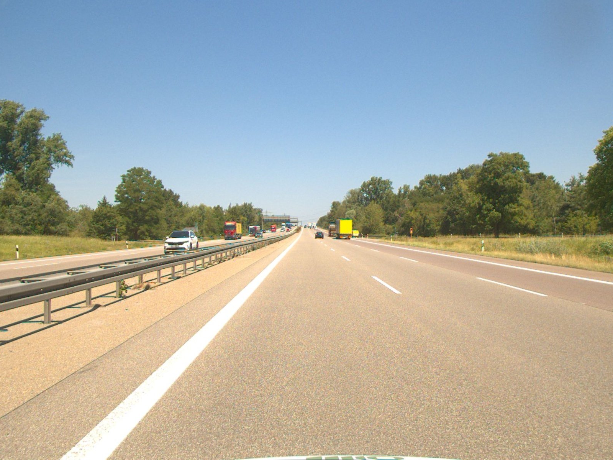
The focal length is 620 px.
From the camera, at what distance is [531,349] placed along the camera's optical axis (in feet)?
27.0

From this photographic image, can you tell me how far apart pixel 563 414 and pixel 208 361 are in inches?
156

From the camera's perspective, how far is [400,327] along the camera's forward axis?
9.86 metres

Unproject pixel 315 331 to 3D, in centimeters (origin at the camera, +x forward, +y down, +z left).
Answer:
(949, 148, -13)

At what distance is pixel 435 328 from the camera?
32.0 feet

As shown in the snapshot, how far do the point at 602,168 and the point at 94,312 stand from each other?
5080 cm

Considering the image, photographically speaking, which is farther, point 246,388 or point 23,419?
point 246,388

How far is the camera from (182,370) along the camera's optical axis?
7101 mm

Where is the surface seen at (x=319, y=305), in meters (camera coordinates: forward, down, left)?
(12.95, 1.50, -0.28)

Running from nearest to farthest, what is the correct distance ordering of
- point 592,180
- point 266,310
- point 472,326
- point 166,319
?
point 472,326, point 166,319, point 266,310, point 592,180

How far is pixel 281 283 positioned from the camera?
18.3m

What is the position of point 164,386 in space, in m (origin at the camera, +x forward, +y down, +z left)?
(6.41, 1.53, 1.46)

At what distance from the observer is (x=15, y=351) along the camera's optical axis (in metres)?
7.98

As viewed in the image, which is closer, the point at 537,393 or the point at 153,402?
the point at 153,402

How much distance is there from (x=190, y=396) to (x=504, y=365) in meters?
3.66

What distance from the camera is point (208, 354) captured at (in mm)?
7597

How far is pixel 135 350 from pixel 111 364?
0.81 metres

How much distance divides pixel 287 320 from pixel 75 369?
14.2 feet

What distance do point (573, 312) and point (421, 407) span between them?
782 cm

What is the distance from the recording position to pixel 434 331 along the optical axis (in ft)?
31.5

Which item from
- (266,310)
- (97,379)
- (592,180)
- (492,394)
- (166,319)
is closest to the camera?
(492,394)

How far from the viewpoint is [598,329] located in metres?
9.97

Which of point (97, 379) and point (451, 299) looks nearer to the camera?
point (97, 379)
